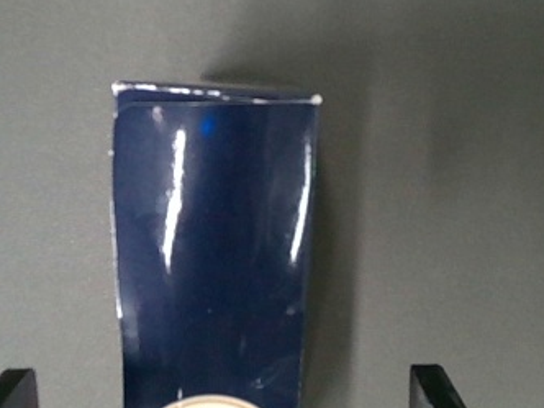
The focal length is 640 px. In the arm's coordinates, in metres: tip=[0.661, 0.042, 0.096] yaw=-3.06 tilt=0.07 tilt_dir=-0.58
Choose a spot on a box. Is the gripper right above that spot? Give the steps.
Box: at (218, 336)
Spot straight below the gripper: (217, 366)
Offset right in the image ≈ 0.004 m
Offset up in the image ≈ 0.019 m
Image right, in the arm's axes = (cos(yaw), sin(yaw)) = (cos(-3.06), sin(-3.06)) = (-0.997, -0.082)
Image up, in the arm's axes = (-sin(yaw), cos(yaw)) = (0.082, -0.997)
Move = offset right * image right + offset up * image up = 0.004 * (-0.997, -0.082) + 0.019 * (0.082, -0.997) = (-0.002, -0.019) m
New position = tip + move = (0.661, 0.042) + (-0.002, -0.019) = (0.659, 0.023) m
Distance to move = sqrt((-0.002)^2 + (-0.019)^2) = 0.019 m
Lined up (within 0.02 m)? 0.019 < 0.02, so yes
